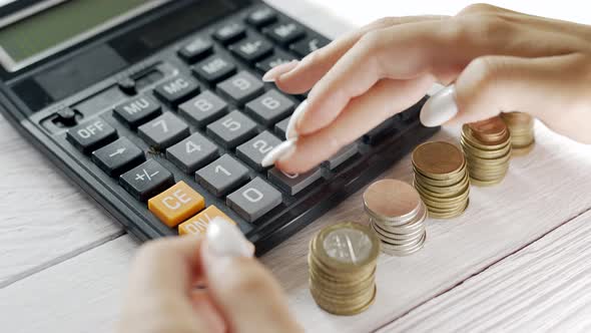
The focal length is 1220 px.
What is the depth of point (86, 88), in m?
0.442
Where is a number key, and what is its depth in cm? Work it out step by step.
Pixel: (254, 200)
Opposite edges: (227, 205), (280, 193)
Span in the image = √((280 - 227)² + (205 - 193)²) = 54 px
Real span ≈ 1.7 cm
Depth = focal length × real span / span in the image = 1220 × 1.7 / 54 = 38.4 cm
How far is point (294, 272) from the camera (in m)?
0.385
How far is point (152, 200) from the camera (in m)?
0.389
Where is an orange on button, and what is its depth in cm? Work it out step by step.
Pixel: (201, 222)
Opposite edges: (178, 232), (222, 212)
Span in the image = √((222 - 178)² + (232 - 212)²) = 48 px
Real span ≈ 1.5 cm
Depth = focal length × real span / span in the image = 1220 × 1.5 / 48 = 38.1 cm
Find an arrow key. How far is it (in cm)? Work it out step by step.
Pixel: (118, 156)
Opposite edges: (93, 160), (142, 152)
Span in the image = √((142 - 93)² + (160 - 152)²) = 50 px
Real span ≈ 1.7 cm
Depth = focal length × real span / span in the image = 1220 × 1.7 / 50 = 41.5 cm
